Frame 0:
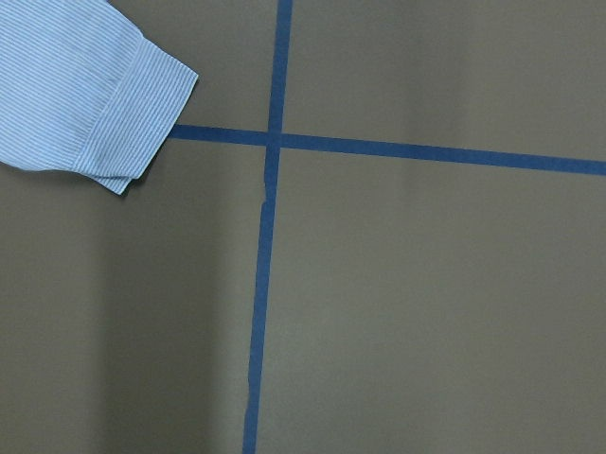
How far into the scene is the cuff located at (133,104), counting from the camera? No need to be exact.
31 cm.

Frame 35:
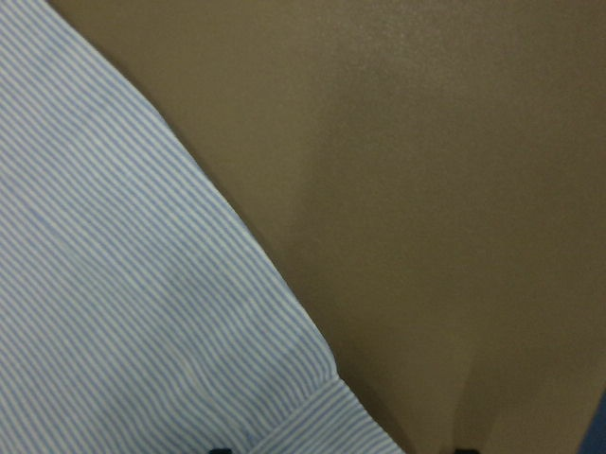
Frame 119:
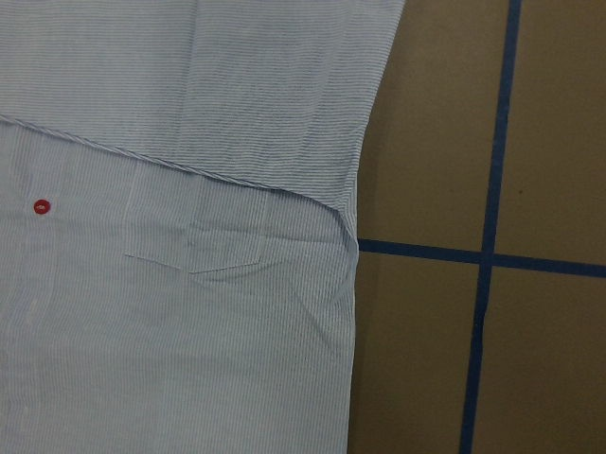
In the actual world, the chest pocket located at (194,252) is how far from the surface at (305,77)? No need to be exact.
17 cm.

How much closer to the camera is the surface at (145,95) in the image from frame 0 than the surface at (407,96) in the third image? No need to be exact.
6 cm.

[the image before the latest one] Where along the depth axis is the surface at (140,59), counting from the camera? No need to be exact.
14 cm.

